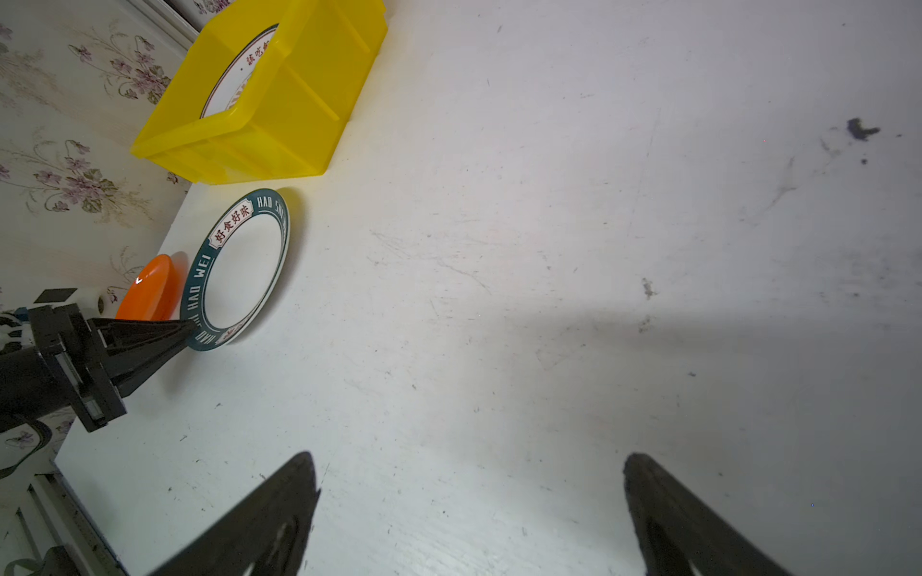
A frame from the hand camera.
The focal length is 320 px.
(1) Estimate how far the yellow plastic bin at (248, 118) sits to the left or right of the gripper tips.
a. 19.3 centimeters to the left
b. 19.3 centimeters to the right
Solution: a. 19.3 centimeters to the left
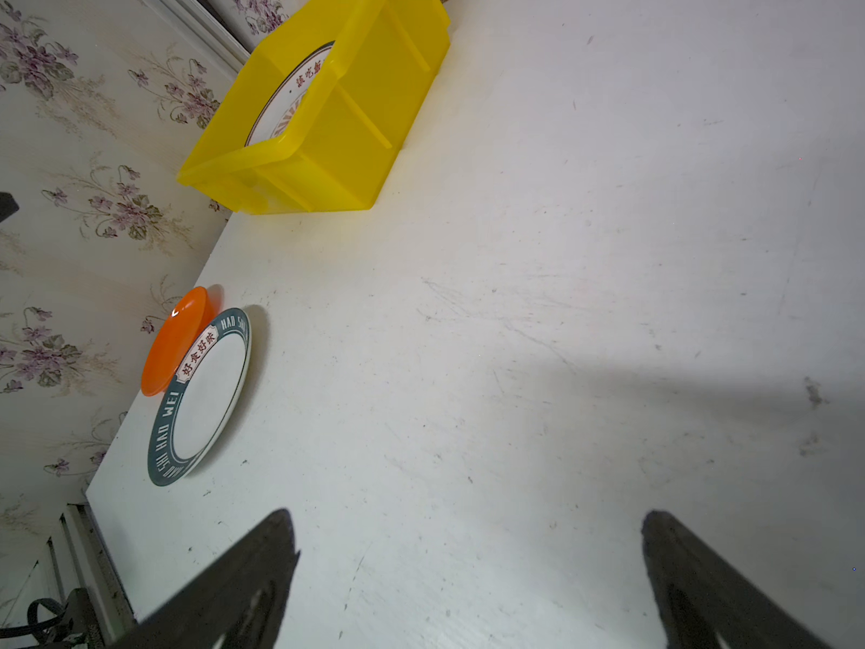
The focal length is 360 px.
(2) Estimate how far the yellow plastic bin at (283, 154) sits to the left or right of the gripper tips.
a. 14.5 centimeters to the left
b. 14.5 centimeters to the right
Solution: a. 14.5 centimeters to the left
